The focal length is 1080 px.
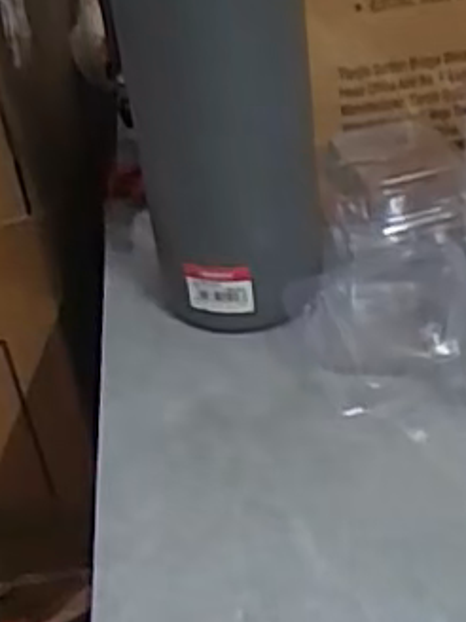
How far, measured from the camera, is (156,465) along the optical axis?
47.4 cm

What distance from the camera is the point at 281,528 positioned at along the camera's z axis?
0.428 m

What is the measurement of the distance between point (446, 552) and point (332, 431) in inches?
3.34

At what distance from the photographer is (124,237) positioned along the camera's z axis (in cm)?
62.5

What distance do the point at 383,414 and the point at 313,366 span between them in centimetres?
4.4

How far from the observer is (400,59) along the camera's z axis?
1.812ft

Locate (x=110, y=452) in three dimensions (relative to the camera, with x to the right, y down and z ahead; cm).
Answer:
(-5.4, 6.3, 48.8)

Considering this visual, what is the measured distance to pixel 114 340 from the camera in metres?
0.553

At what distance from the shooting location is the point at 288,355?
515mm

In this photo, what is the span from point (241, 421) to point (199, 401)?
0.029 metres

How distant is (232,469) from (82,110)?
0.404m

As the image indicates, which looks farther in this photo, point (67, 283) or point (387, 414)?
point (67, 283)

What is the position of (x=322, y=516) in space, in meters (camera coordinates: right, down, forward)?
(0.036, 0.082, 0.430)

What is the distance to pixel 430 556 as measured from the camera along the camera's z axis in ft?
1.340

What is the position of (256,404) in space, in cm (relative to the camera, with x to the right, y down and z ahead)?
(1.1, 4.2, 48.8)

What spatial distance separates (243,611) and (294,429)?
9.8 centimetres

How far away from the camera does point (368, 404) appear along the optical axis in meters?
0.487

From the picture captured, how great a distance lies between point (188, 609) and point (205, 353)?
0.155 m

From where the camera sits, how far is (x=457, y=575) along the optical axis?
399mm
